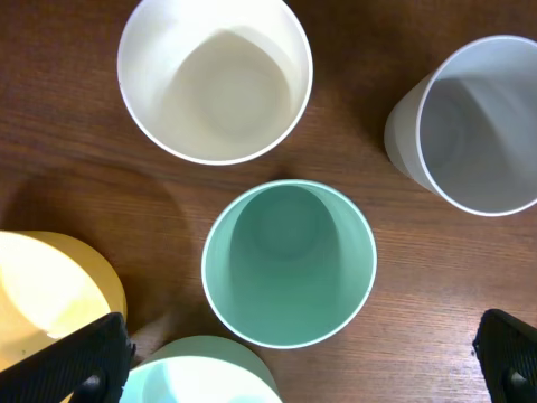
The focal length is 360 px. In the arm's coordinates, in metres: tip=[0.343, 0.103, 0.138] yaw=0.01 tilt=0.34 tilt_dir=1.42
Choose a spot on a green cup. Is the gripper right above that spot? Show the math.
Green cup: pixel (290, 253)
Going straight down, the gripper lands at: (293, 227)
Error right in the image ≈ -0.002 m
Error up in the image ≈ -0.017 m
Image right, in the arm's axes = (cos(yaw), sin(yaw)) = (cos(0.01), sin(0.01)) = (1.000, 0.010)
Image up, in the arm's axes = (-sin(yaw), cos(yaw)) = (-0.010, 1.000)
Move = error right * image right + error up * image up = -0.002 * (1.000, 0.010) + (-0.017) * (-0.010, 1.000) = (-0.002, -0.017) m
New position = tip + move = (0.343, 0.103) + (-0.002, -0.017) = (0.341, 0.086) m
Distance to move = sqrt((-0.002)^2 + (-0.017)^2) = 0.017 m
Lined up (within 0.02 m)? 0.017 < 0.02, so yes
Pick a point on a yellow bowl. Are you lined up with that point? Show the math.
Yellow bowl: pixel (34, 284)
Going straight down, the gripper lands at: (293, 227)
Error right in the image ≈ -0.169 m
Error up in the image ≈ -0.037 m
Image right, in the arm's axes = (cos(yaw), sin(yaw)) = (cos(0.01), sin(0.01)) = (1.000, 0.010)
Image up, in the arm's axes = (-sin(yaw), cos(yaw)) = (-0.010, 1.000)
Move = error right * image right + error up * image up = -0.169 * (1.000, 0.010) + (-0.037) * (-0.010, 1.000) = (-0.169, -0.039) m
New position = tip + move = (0.343, 0.103) + (-0.169, -0.039) = (0.174, 0.064) m
Distance to move = sqrt((-0.169)^2 + (-0.039)^2) = 0.173 m
Lined up (within 0.02 m)? 0.173 >= 0.02, so no
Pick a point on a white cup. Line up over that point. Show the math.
White cup: pixel (483, 124)
Going straight down, the gripper lands at: (293, 227)
Error right in the image ≈ 0.116 m
Error up in the image ≈ 0.067 m
Image right, in the arm's axes = (cos(yaw), sin(yaw)) = (cos(0.01), sin(0.01)) = (1.000, 0.010)
Image up, in the arm's axes = (-sin(yaw), cos(yaw)) = (-0.010, 1.000)
Move = error right * image right + error up * image up = 0.116 * (1.000, 0.010) + 0.067 * (-0.010, 1.000) = (0.115, 0.068) m
New position = tip + move = (0.343, 0.103) + (0.115, 0.068) = (0.458, 0.171) m
Distance to move = sqrt(0.115^2 + 0.068^2) = 0.134 m
Lined up before the move (within 0.02 m)? 0.134 >= 0.02, so no
